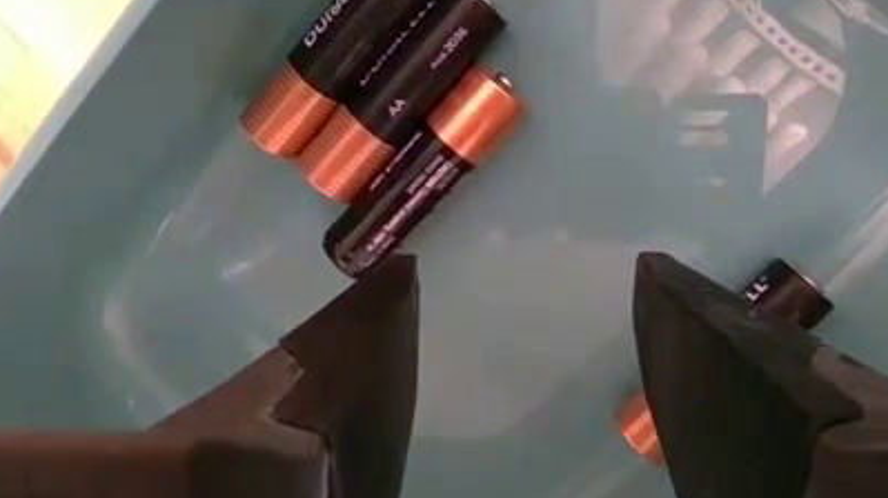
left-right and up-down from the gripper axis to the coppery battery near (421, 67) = Left 1 inch, up 1 inch.
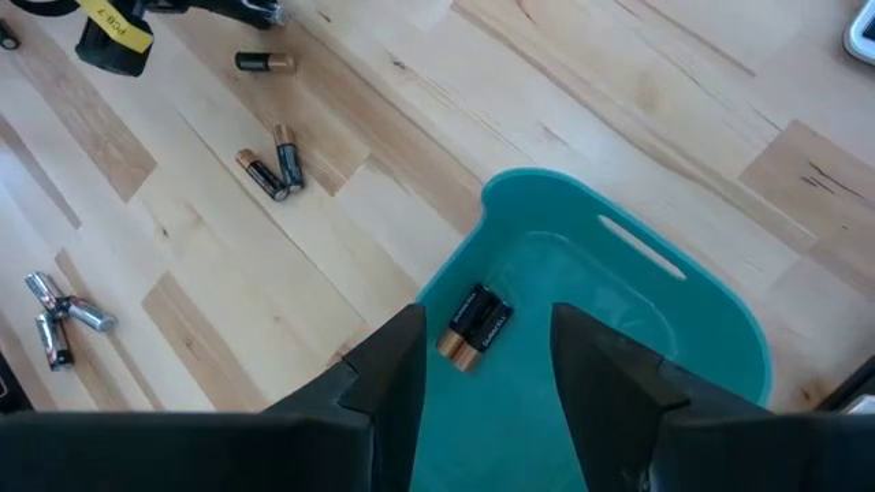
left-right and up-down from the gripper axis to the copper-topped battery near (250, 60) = Left 6 inches, up 3 inches.
